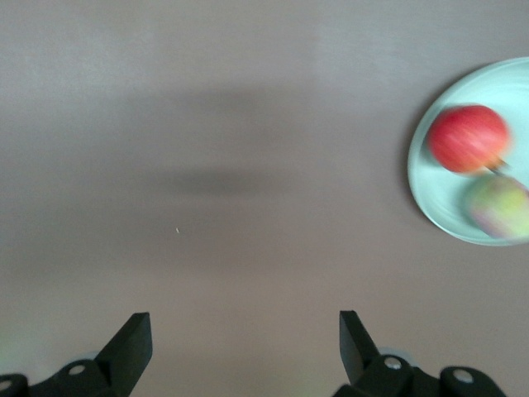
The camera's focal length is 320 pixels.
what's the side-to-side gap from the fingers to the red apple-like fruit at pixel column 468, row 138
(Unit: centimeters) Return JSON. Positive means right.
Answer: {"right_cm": 22.7}
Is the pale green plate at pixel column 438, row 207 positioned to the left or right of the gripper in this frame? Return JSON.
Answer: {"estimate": "right"}
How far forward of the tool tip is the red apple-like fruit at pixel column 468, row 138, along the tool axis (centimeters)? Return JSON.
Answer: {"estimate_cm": 18.5}
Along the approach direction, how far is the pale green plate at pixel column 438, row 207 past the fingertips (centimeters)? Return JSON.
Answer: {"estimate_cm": 26.3}
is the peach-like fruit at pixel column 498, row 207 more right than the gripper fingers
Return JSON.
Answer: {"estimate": true}
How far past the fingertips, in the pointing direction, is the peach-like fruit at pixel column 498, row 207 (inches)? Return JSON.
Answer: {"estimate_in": 7.9}
